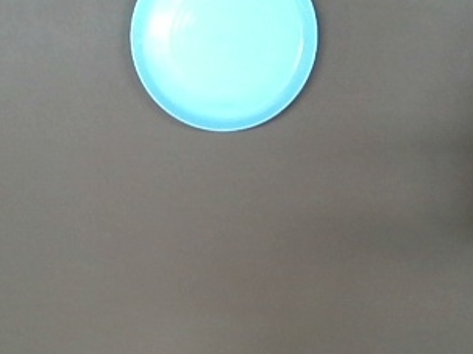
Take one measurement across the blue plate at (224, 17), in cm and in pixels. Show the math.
True size ≈ 18.4 cm
Edges: (131, 35), (316, 35)
Apparent size = 316 − 131 = 185 px
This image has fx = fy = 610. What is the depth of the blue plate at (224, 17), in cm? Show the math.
Distance = focal length × true size ÷ apparent size = 610 × 18.4 ÷ 185 = 60.7 cm
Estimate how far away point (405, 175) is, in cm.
62.9
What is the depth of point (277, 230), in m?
0.647
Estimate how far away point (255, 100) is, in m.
0.619
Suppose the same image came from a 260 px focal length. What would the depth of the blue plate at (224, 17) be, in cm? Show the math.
Distance = focal length × true size ÷ apparent size = 260 × 18.4 ÷ 185 = 25.9 cm
